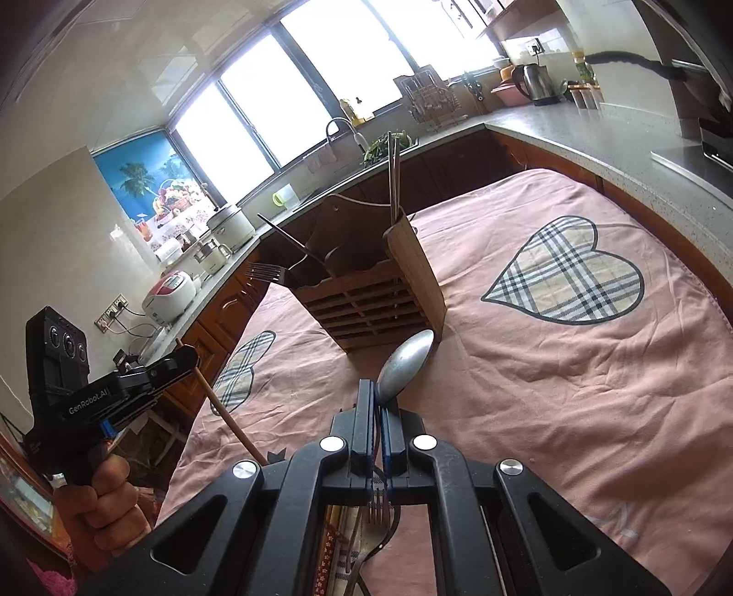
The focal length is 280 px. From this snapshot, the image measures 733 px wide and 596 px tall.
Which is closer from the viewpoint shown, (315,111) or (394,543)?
(394,543)

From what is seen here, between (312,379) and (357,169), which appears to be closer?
(312,379)

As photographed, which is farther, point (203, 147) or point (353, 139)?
point (203, 147)

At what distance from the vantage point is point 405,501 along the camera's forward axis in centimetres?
6.9

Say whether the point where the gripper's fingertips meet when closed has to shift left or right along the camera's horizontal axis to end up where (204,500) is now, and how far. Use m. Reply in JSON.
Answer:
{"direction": "left", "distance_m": 0.044}

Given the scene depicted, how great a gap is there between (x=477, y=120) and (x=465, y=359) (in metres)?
1.41

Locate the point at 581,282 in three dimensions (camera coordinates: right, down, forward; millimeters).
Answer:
(228, -35, 246)

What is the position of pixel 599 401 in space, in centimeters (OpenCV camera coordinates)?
(17.5, 6.7, 15.7)

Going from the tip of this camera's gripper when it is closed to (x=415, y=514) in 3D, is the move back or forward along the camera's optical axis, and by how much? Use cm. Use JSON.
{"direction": "forward", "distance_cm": 5.4}

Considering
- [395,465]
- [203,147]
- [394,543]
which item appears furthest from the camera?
[203,147]

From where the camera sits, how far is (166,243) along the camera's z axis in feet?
5.07

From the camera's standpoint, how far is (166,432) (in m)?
0.95

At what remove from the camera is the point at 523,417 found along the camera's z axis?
0.19m

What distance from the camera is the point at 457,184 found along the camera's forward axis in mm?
1248

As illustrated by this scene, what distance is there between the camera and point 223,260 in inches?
62.01

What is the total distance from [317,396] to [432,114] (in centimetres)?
165.5

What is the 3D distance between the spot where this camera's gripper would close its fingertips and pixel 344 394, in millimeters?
212

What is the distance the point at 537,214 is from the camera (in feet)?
1.25

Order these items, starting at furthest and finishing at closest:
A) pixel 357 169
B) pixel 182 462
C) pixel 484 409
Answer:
pixel 357 169 → pixel 182 462 → pixel 484 409

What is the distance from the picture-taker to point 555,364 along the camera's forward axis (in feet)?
0.68

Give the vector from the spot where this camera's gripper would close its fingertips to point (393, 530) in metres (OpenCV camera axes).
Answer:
(0.016, 0.139, 0.051)

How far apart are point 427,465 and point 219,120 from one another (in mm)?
2740

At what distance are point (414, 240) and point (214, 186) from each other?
2635 mm

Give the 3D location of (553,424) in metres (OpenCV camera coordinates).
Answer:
(0.138, 0.083, 0.171)

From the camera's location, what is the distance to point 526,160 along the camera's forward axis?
0.75m

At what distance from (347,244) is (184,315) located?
4.162 feet

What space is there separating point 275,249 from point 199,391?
3.202 feet
